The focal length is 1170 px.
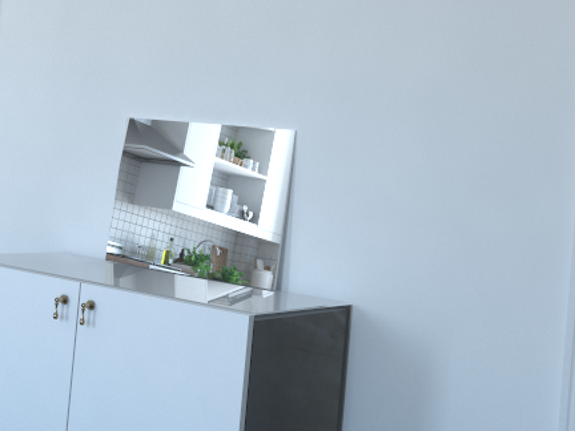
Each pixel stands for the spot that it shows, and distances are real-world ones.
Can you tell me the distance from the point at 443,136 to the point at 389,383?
74 cm

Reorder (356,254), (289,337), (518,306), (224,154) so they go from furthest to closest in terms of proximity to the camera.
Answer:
(289,337)
(224,154)
(356,254)
(518,306)

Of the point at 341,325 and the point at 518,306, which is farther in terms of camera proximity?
the point at 341,325

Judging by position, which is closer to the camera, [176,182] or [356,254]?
[356,254]

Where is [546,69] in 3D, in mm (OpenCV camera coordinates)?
(710, -405, 3285)

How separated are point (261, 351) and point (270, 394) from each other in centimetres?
35

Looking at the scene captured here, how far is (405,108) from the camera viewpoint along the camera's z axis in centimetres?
351

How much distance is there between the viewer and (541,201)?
10.8 ft

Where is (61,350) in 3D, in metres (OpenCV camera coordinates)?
(-0.67, 0.40, 3.48)

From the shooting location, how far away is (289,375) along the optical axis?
995 cm

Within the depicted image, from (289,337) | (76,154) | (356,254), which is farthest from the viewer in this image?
(289,337)

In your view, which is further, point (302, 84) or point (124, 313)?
point (302, 84)

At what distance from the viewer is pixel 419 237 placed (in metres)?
3.49

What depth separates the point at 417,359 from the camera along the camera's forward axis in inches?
138

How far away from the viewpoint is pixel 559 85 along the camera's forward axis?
129 inches

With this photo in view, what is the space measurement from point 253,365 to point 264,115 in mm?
6132

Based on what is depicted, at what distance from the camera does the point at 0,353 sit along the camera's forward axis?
362 centimetres

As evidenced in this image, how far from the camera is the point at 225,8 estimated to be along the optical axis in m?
3.86

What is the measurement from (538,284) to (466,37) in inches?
28.4

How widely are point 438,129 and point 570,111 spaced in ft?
1.27

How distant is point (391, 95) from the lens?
3534 mm

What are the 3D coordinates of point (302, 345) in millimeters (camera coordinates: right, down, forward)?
(118, 1080, 10075)

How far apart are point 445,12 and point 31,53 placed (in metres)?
1.68
